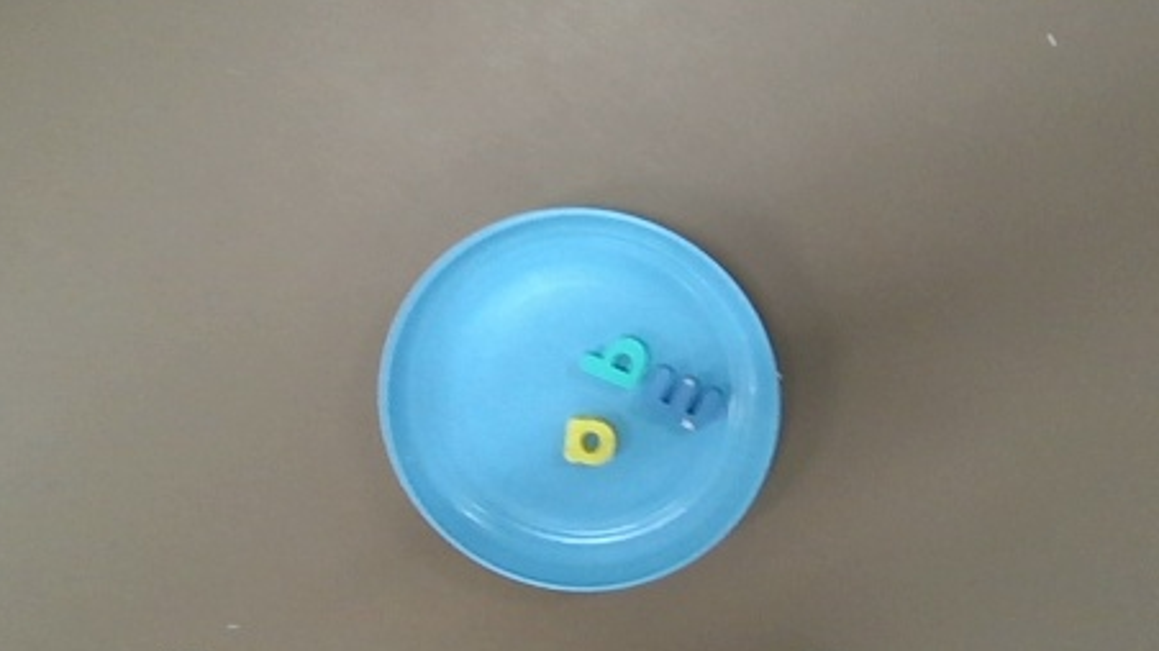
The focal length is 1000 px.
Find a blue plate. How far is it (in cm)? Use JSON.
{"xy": [488, 383], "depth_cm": 51.4}
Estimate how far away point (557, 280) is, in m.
0.502
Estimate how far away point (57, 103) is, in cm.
50.6
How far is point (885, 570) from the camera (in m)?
0.523
